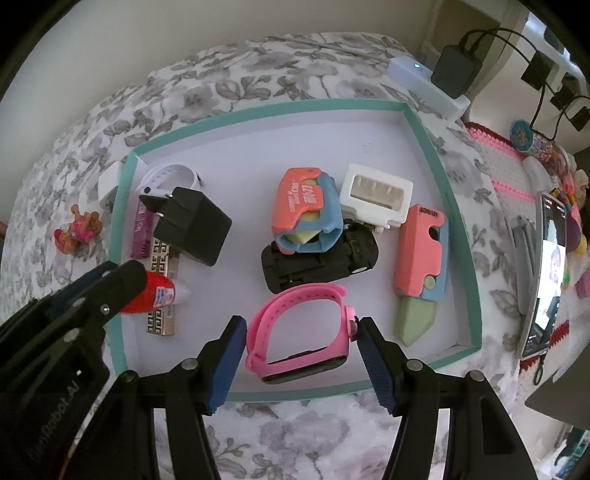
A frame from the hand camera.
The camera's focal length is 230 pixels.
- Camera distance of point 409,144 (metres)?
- 0.188 m
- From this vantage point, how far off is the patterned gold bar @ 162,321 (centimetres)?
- 15.0 cm
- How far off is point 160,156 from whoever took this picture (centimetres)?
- 19.8 cm
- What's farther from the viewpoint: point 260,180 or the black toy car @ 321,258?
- point 260,180
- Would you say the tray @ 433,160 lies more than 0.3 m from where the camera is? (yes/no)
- no
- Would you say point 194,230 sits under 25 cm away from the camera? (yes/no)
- yes
